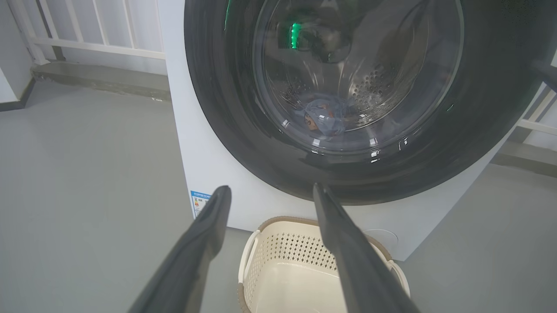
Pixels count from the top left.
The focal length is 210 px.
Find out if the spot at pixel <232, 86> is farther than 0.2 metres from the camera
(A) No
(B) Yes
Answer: B
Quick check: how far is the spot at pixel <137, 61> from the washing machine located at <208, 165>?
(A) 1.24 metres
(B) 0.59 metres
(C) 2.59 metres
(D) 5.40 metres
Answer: A
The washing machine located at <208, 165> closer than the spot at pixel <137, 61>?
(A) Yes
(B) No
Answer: A
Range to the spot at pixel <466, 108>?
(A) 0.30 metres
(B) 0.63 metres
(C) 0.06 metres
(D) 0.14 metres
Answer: A
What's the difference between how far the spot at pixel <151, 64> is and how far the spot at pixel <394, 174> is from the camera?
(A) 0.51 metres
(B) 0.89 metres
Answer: B
